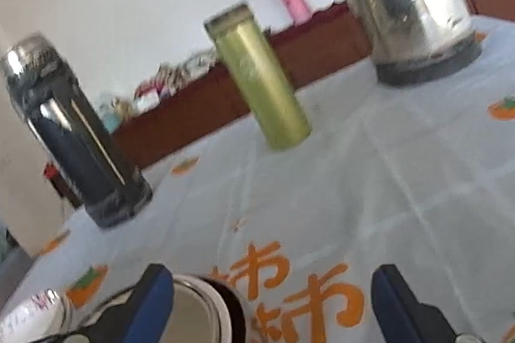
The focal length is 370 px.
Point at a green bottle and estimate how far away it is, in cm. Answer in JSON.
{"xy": [240, 43], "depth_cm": 41.3}
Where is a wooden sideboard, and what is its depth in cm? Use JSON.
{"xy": [330, 43], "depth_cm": 199.8}
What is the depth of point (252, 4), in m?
2.304
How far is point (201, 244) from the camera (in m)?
0.364
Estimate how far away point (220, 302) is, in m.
0.169
